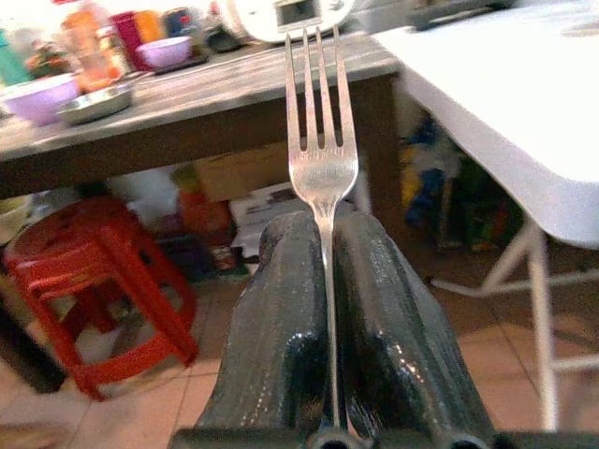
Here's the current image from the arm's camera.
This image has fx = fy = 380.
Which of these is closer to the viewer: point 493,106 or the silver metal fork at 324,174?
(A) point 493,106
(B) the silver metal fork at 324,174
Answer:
(B)
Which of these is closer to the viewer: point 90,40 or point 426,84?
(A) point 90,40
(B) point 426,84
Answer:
(B)
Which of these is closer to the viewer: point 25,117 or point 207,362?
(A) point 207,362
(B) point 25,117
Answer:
(B)
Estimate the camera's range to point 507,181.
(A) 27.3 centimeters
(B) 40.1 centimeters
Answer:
(A)
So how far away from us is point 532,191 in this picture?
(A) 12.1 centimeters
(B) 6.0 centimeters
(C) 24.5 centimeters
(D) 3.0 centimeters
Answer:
(C)
